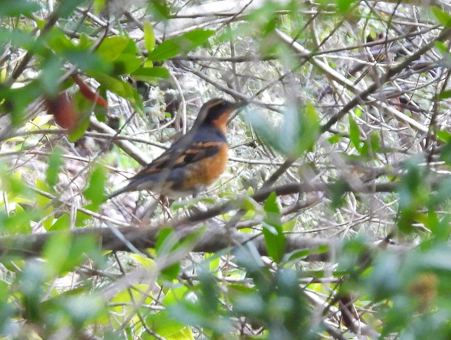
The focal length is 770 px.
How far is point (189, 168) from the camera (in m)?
1.022
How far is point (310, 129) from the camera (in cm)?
56.4
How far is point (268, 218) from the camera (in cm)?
56.7
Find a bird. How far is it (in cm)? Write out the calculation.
Pixel: (189, 156)
Edges: (108, 197), (245, 102)
Apparent size = √((245 − 108)² + (197 − 102)²) = 167 px
Real size ≈ 22.0 cm
Distance = focal length × real size / apparent size = 770 × 22.0 / 167 = 101.4 cm
